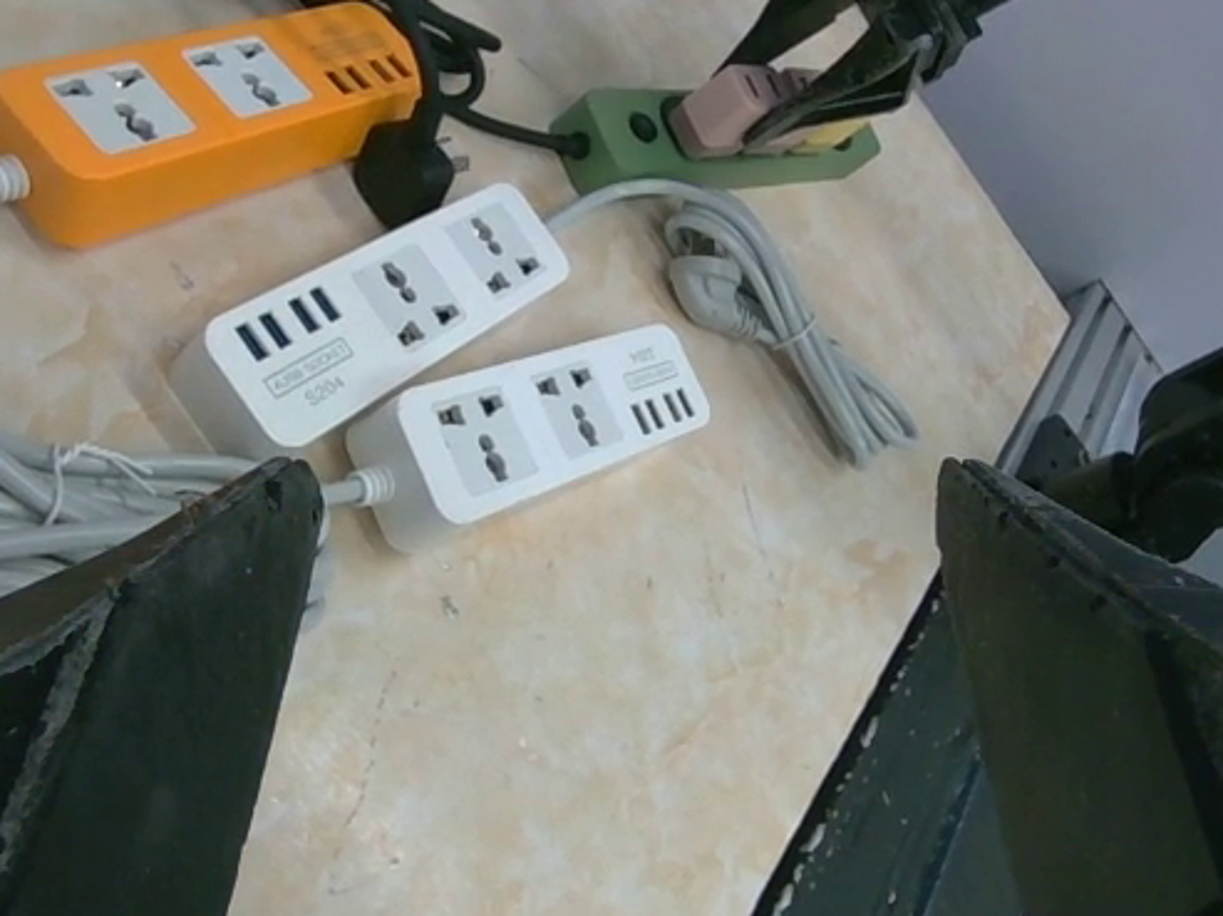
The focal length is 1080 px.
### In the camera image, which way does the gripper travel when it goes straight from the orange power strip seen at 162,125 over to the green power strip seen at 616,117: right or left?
right

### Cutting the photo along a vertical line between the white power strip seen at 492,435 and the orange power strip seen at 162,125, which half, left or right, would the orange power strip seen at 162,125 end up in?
left

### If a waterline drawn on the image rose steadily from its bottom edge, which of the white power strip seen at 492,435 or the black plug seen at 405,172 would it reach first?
the white power strip

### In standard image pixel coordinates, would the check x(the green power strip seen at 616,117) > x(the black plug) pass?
yes

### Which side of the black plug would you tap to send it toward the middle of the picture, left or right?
left

